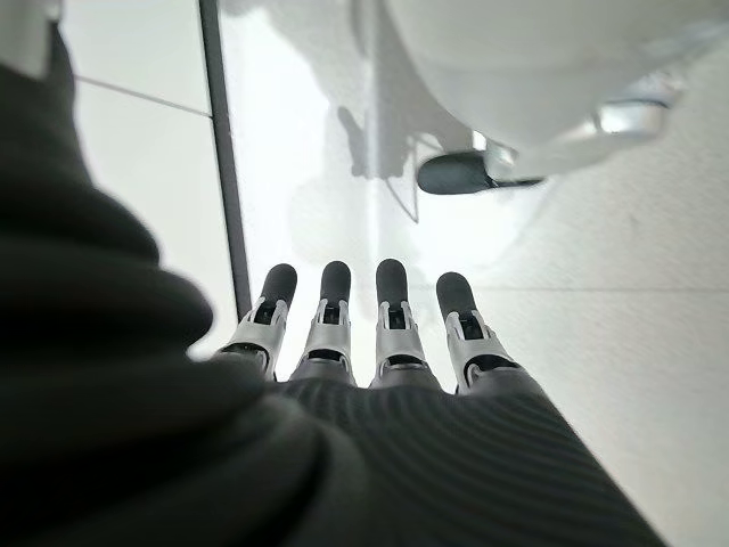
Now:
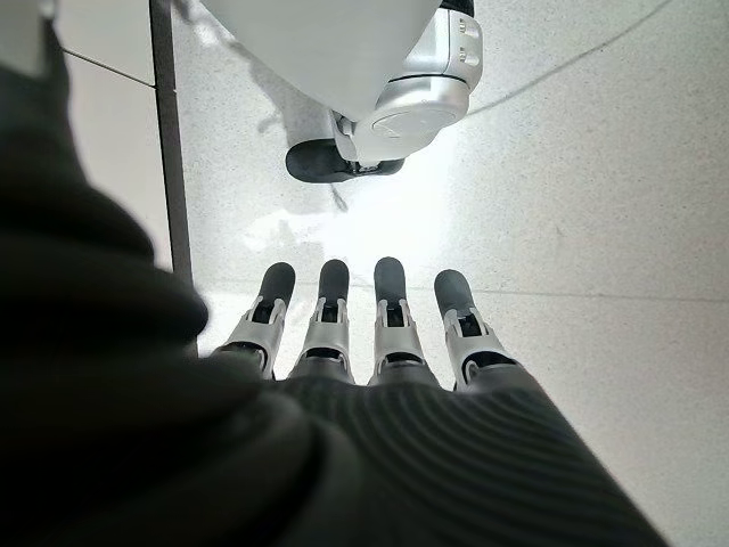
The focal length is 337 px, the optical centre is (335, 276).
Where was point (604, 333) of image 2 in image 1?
[696, 332]
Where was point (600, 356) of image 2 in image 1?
[693, 358]
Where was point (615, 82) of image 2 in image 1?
out of view
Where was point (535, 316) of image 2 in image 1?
[610, 315]
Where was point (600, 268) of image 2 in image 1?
[687, 258]
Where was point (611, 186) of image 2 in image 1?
[692, 164]
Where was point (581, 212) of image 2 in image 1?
[659, 196]
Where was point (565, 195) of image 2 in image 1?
[638, 178]
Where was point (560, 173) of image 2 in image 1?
[630, 155]
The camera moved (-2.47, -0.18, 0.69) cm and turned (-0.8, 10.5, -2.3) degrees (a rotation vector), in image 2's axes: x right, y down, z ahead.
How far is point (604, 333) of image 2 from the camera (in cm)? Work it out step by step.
In image 1: (696, 332)
Lens distortion: too large to triangulate
Estimated depth: about 60.0 cm
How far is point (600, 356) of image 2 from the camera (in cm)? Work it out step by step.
In image 1: (693, 358)
Lens distortion: too large to triangulate
Estimated depth: about 61.0 cm
